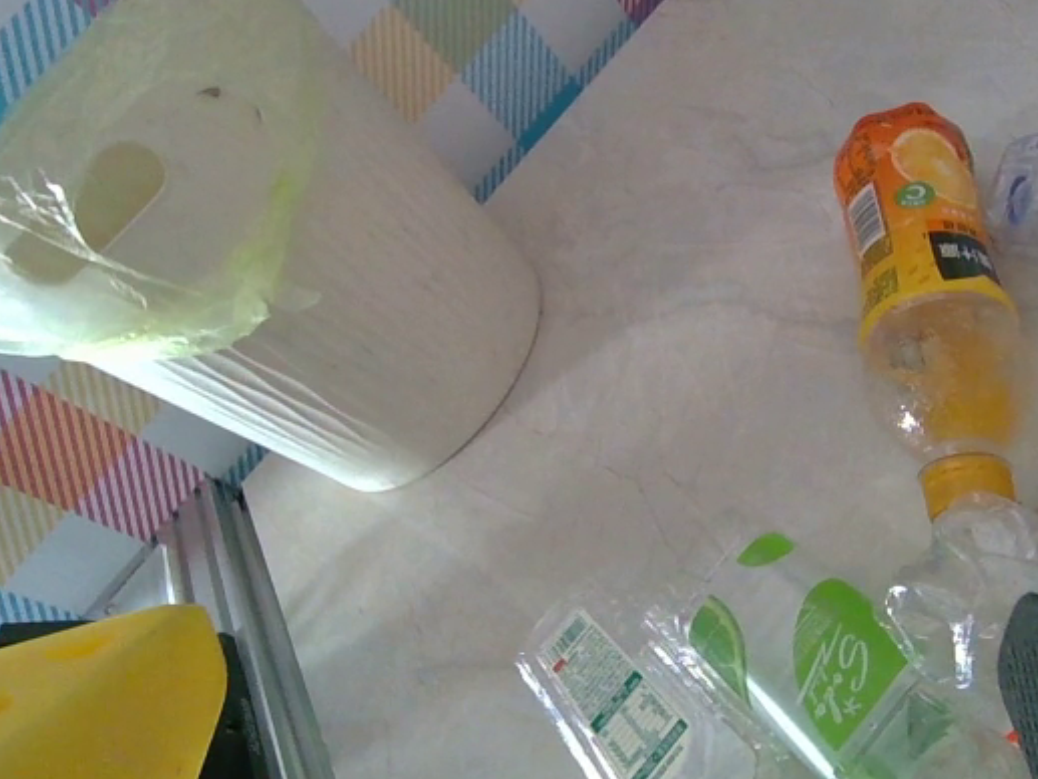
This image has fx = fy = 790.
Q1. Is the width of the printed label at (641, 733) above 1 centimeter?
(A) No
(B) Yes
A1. B

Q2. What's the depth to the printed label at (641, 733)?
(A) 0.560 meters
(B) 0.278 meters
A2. B

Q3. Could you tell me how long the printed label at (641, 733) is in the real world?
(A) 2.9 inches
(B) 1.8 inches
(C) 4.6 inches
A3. A

